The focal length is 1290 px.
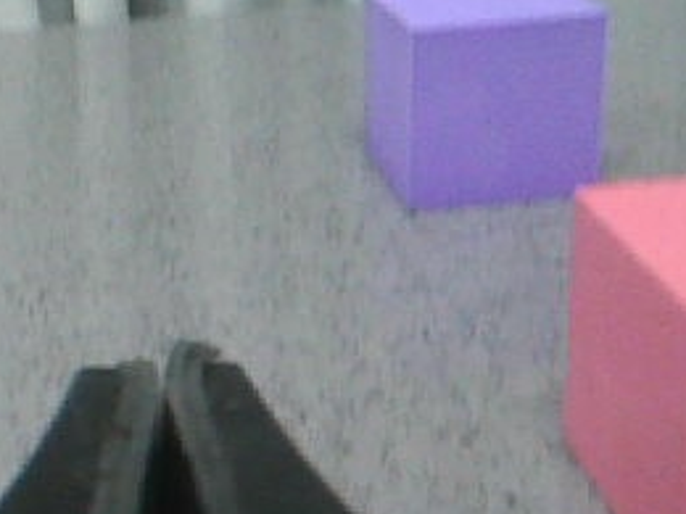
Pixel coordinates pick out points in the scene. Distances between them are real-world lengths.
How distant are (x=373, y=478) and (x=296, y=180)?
0.174 m

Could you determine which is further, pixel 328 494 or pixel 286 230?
pixel 286 230

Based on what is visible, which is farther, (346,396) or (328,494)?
(346,396)

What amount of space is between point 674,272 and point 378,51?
21.1 centimetres

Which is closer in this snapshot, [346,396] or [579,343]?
[579,343]

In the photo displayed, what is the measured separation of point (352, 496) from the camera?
0.281 metres

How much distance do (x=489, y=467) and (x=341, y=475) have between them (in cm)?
3.1

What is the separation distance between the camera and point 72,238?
400 millimetres

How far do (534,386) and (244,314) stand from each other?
0.260 ft

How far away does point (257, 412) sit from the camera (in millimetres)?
109

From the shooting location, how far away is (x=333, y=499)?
0.095m

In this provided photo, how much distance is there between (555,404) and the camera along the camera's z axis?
0.314 metres

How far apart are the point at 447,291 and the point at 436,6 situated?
0.101 m

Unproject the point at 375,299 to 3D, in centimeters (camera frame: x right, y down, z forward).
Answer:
(0.9, 1.1, 36.2)

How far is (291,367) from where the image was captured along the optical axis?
1.074 feet

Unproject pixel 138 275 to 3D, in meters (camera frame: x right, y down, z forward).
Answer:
(-0.059, 0.006, 0.375)

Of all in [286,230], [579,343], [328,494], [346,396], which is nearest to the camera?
[328,494]

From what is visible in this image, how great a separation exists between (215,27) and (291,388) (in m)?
0.342

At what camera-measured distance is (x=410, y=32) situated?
394mm

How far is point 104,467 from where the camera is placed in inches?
3.80

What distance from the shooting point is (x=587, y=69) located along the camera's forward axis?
0.409m

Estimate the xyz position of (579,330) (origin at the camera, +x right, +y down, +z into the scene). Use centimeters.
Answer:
(4.9, 1.5, 28.5)

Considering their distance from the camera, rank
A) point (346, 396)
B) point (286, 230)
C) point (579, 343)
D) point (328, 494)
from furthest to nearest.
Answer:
point (286, 230) > point (346, 396) > point (579, 343) > point (328, 494)
